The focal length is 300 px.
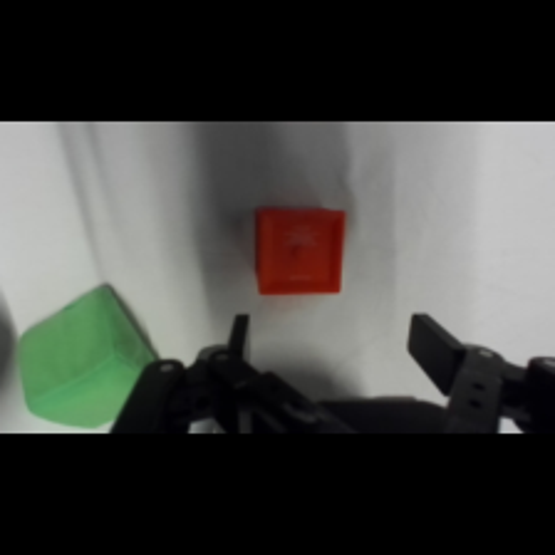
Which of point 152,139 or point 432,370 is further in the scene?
point 152,139

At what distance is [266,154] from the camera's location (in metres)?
0.22

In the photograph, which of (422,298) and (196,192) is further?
(422,298)

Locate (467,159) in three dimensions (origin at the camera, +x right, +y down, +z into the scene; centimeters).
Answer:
(15.0, -9.7, 23.8)

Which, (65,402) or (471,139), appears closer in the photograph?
(65,402)

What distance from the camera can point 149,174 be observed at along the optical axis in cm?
21.8

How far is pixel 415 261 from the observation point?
25.3cm

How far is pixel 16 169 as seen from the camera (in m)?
0.21

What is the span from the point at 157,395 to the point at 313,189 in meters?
0.19

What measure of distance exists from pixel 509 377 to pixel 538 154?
232mm

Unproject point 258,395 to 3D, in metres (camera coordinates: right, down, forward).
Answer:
(-0.006, 0.032, 0.085)

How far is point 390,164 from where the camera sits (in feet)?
0.77

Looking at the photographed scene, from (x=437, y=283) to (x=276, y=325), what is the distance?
14.4cm

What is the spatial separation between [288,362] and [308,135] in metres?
0.19

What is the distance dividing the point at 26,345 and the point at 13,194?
110 mm

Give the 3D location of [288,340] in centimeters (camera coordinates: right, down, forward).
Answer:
(0.9, 5.1, 25.8)

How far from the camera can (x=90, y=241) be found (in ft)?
0.74

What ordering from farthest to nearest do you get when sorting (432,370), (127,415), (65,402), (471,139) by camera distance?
(471,139)
(65,402)
(432,370)
(127,415)

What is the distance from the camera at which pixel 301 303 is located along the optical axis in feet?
0.82

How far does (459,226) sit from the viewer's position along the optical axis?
250 millimetres

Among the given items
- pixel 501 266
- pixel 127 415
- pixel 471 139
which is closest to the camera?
pixel 127 415

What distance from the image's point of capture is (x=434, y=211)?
0.24 meters

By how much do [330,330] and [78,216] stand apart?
216 mm
